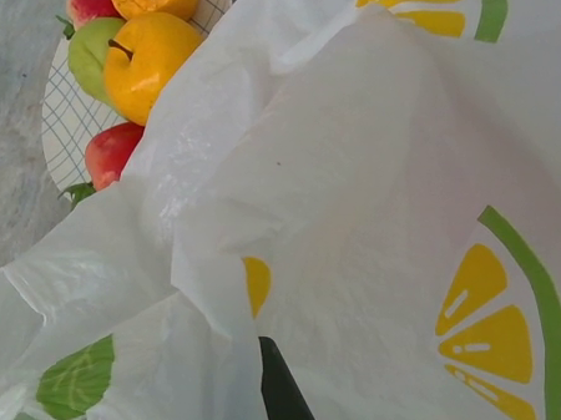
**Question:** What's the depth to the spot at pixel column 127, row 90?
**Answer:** 31.6 centimeters.

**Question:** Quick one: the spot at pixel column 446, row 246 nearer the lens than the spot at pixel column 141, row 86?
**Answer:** Yes.

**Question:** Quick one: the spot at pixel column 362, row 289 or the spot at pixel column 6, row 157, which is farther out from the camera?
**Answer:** The spot at pixel column 6, row 157.

